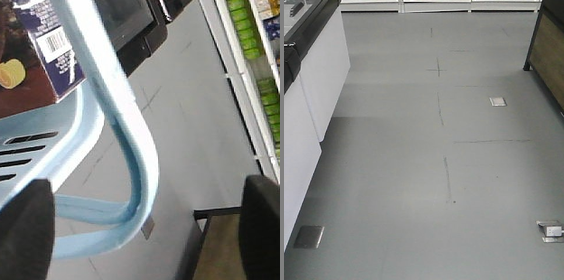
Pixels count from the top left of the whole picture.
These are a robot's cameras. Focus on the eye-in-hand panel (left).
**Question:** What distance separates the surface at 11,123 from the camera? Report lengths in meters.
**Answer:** 0.324 meters.

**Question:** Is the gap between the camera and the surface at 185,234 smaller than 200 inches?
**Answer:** Yes.

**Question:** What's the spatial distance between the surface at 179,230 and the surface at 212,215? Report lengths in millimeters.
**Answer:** 259 millimeters.

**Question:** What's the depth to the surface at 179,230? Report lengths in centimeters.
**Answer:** 265.4 centimeters.

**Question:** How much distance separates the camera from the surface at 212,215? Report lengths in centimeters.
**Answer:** 278.0 centimeters.

